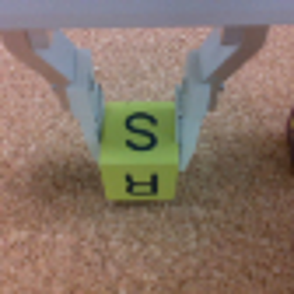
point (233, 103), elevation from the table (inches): 0
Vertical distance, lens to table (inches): 6
